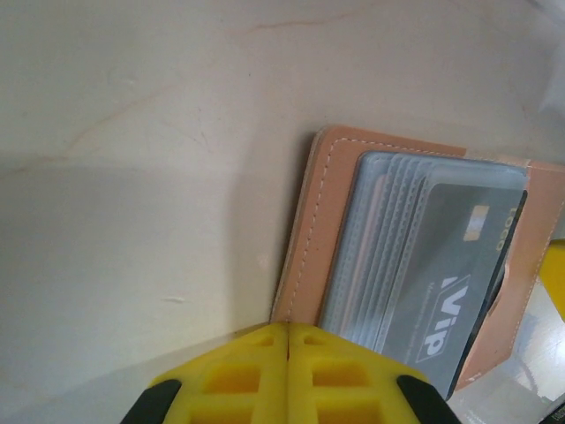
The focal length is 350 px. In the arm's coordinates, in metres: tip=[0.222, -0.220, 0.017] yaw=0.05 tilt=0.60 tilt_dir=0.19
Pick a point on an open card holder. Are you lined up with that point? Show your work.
Open card holder: pixel (309, 239)
Spot straight below the gripper: (284, 336)
Gap right in the picture ≈ 0.004 m
Gap up in the picture ≈ 0.031 m
Picture right, in the arm's axes = (cos(yaw), sin(yaw)) = (cos(0.05), sin(0.05)) = (0.999, 0.050)
Picture up, in the arm's axes = (-sin(yaw), cos(yaw)) = (-0.050, 0.999)
Move = gap right × picture right + gap up × picture up = 0.004 × (0.999, 0.050) + 0.031 × (-0.050, 0.999) = (0.002, 0.031) m
Goal = tip + move = (0.222, -0.220) + (0.002, 0.031) = (0.224, -0.189) m
Length of the move = √(0.002² + 0.031²) = 0.031 m
Lined up (within 0.02 m)? 0.031 ≥ 0.02, so no
